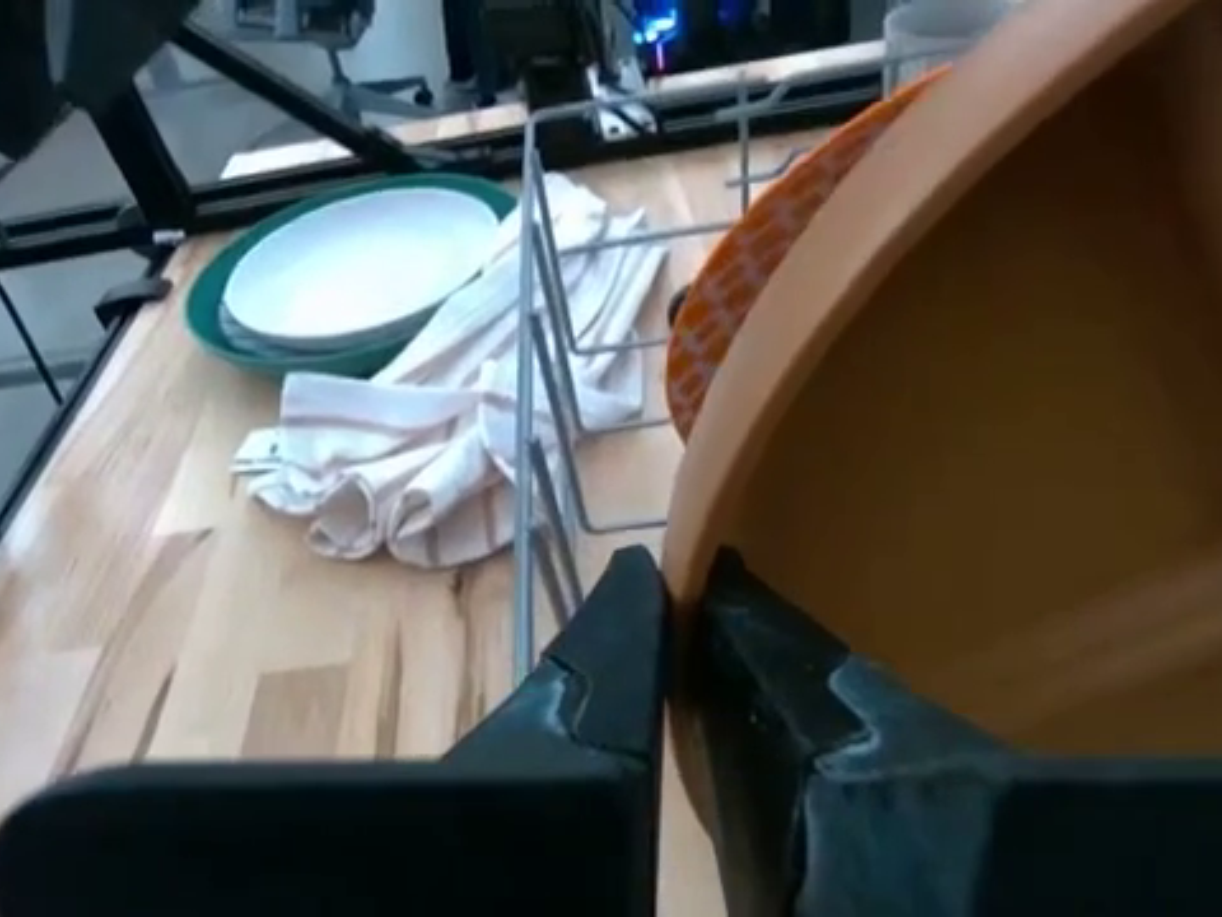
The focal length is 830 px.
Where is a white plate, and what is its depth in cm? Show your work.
Position in the image: (378, 253)
Edges: (232, 316), (493, 214)
Span in the image = √((493 − 232)² + (316 − 214)²) = 280 px
Real span ≈ 19.4 cm
Distance = focal length × real span ÷ span in the image = 830 × 19.4 ÷ 280 = 57.5 cm
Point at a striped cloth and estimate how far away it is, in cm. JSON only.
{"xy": [390, 492], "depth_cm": 38.9}
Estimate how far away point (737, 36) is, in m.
2.81
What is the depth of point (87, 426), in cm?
55.3
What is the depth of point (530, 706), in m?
0.07
